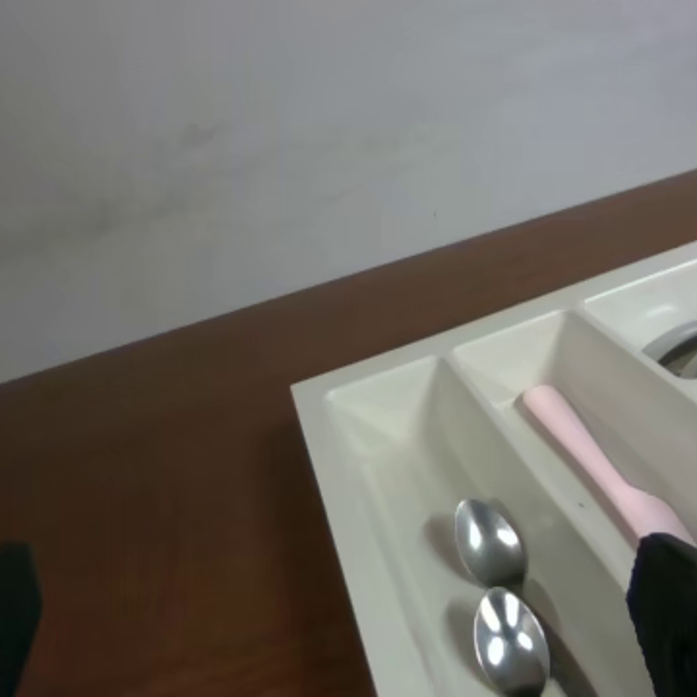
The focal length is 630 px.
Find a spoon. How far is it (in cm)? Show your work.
Position in the image: (512, 641)
Edge pixels: (475, 641), (546, 641)
Size in pixels = 546 - 475 = 71 px
Real size ≈ 2.6 cm
Depth = focal length × real size / size in pixels = 630 × 2.6 / 71 = 23.1 cm
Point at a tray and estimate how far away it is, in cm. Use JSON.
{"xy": [424, 438], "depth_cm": 37.3}
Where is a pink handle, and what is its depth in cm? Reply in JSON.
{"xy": [643, 512], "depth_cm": 28.8}
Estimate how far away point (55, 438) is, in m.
0.508
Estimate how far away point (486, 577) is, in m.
0.274
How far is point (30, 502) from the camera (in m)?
0.439
